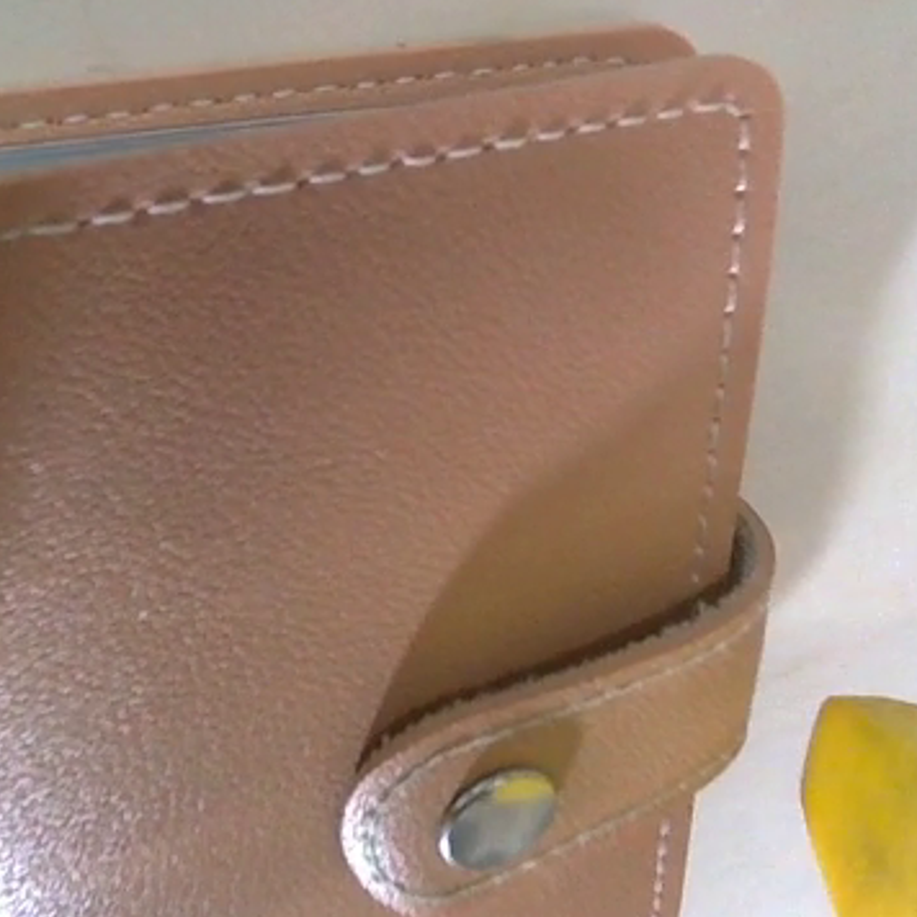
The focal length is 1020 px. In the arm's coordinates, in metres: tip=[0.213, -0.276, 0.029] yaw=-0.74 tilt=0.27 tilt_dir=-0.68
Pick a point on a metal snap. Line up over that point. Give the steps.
Metal snap: pixel (498, 817)
Spot straight below the gripper: (371, 751)
Error right in the picture ≈ 0.007 m
Error up in the picture ≈ 0.005 m, after correcting for the viewing angle (in raw pixels, the point is below the landing spot)
Picture right, in the arm's axes = (cos(yaw), sin(yaw)) = (cos(-0.74), sin(-0.74)) = (0.738, -0.674)
Picture up, in the arm's axes = (-sin(yaw), cos(yaw)) = (0.674, 0.738)
Move = error right × picture right + error up × picture up = 0.007 × (0.738, -0.674) + 0.005 × (0.674, 0.738) = (0.009, -0.001) m
Goal = tip + move = (0.213, -0.276) + (0.009, -0.001) = (0.222, -0.277) m
Distance to move = √(0.009² + (-0.001)²) = 0.009 m
Lined up before moving (within 0.02 m)? 0.009 < 0.02, so yes
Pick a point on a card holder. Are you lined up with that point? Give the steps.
Card holder: pixel (225, 506)
Spot straight below the gripper: (371, 751)
Error right in the picture ≈ -0.013 m
Error up in the picture ≈ 0.036 m
Picture right, in the arm's axes = (cos(yaw), sin(yaw)) = (cos(-0.74), sin(-0.74)) = (0.738, -0.674)
Picture up, in the arm's axes = (-sin(yaw), cos(yaw)) = (0.674, 0.738)
Move = error right × picture right + error up × picture up = -0.013 × (0.738, -0.674) + 0.036 × (0.674, 0.738) = (0.015, 0.035) m
Goal = tip + move = (0.213, -0.276) + (0.015, 0.035) = (0.228, -0.241) m
Distance to move = √(0.015² + 0.035²) = 0.038 m
Lined up (within 0.02 m)? 0.038 ≥ 0.02, so no
